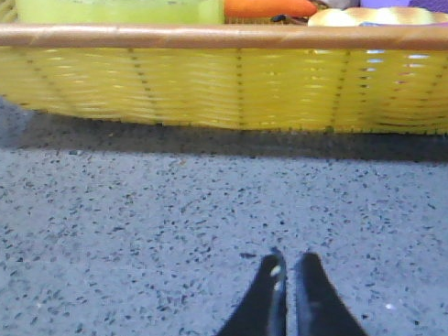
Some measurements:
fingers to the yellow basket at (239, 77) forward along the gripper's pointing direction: 10 centimetres
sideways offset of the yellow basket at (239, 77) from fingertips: left 2 centimetres
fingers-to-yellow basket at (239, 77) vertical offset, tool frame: up 4 centimetres
